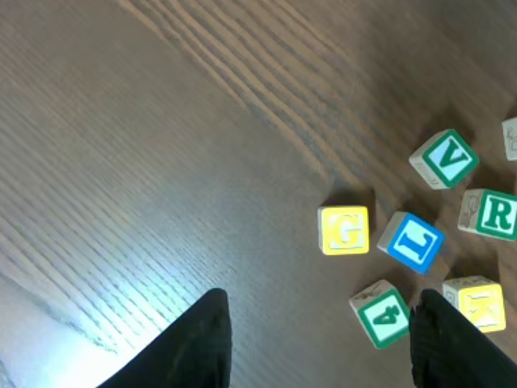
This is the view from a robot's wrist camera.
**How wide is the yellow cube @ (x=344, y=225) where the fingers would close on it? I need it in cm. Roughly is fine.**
3

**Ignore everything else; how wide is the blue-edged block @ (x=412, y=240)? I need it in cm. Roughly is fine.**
4

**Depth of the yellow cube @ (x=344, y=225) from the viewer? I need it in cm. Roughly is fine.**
29

